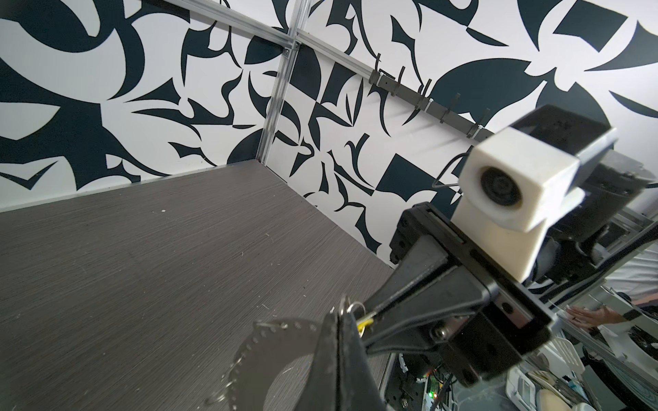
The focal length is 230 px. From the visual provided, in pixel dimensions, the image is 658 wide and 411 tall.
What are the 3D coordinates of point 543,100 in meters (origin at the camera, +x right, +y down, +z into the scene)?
(0.476, -0.209, 0.531)

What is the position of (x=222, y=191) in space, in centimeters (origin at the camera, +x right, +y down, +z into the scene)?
(-34.9, -1.5, 69.4)

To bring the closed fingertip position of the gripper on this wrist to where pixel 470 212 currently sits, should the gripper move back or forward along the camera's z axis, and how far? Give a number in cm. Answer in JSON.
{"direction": "forward", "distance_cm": 5.0}

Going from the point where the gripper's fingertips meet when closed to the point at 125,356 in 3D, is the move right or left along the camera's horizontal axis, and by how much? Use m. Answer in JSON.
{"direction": "left", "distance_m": 0.307}

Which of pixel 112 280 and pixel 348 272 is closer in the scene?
pixel 112 280

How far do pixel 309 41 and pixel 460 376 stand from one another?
2.743 ft

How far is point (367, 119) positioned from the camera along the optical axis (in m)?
0.734

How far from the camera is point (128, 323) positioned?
363 mm

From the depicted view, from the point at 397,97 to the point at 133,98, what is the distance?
65.6 cm

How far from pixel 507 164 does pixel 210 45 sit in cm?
72.0

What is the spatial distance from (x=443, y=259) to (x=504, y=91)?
609 mm

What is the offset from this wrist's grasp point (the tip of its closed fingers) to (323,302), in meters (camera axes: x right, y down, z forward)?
(-0.032, 0.182, 0.447)

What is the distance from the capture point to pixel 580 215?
15.3 centimetres

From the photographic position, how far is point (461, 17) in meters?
0.563

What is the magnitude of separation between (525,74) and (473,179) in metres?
0.623

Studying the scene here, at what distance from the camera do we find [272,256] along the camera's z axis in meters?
0.584

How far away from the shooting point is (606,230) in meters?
0.167

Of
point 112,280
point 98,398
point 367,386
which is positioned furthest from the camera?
point 112,280

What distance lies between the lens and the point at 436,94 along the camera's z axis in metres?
0.627

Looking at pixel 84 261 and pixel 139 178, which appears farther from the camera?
pixel 139 178

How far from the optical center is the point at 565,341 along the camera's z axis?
0.644 m

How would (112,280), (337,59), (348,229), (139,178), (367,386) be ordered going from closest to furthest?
(367,386) < (112,280) < (139,178) < (337,59) < (348,229)

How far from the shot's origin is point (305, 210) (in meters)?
0.794

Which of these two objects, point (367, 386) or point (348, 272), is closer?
point (367, 386)

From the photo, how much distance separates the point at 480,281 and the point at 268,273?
49.5cm

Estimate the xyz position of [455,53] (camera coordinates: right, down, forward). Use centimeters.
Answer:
(30.1, -34.2, 58.5)

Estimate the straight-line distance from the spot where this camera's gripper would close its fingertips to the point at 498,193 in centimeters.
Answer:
8.9
